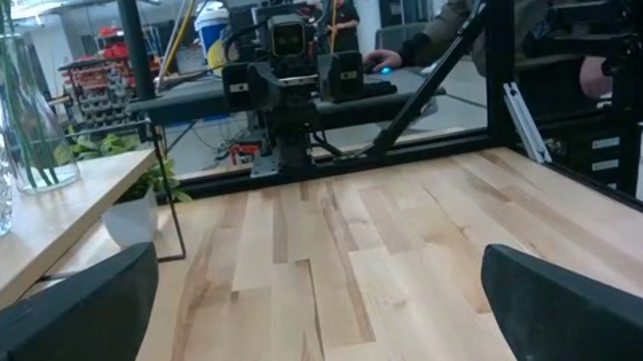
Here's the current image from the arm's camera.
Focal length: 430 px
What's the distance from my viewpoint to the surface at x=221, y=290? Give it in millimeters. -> It's 361 millimeters away.
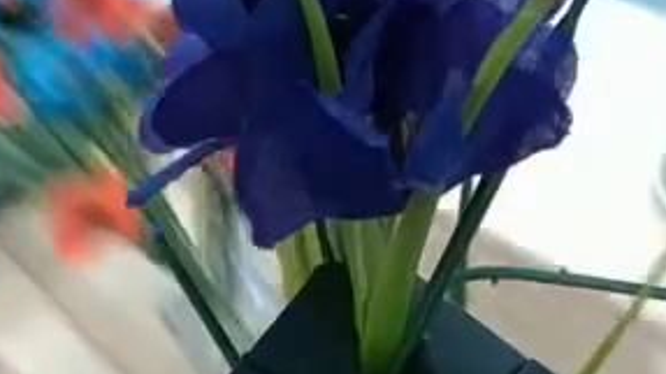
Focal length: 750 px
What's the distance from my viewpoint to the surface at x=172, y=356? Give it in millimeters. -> It's 531 millimeters away.
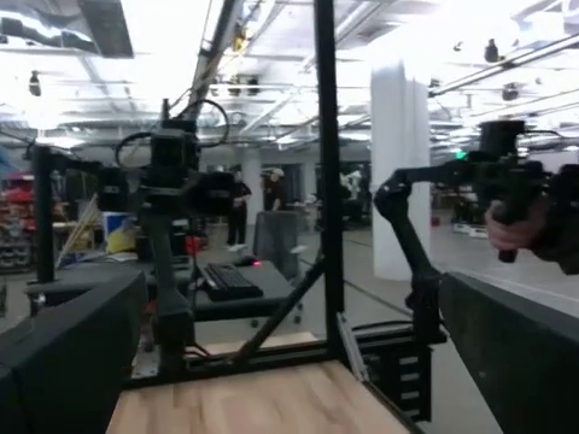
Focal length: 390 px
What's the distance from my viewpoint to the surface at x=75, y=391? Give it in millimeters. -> It's 69 millimeters away.
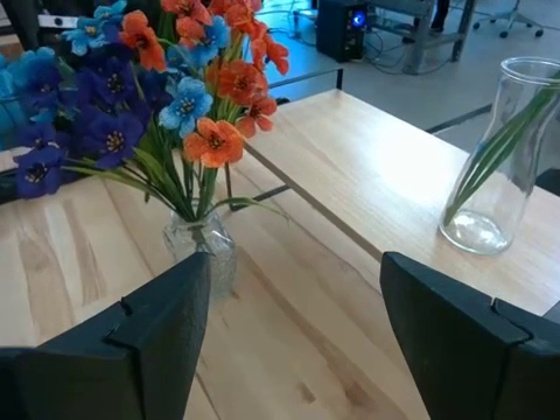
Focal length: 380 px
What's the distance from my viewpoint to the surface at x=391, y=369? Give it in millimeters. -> It's 389 millimeters away.
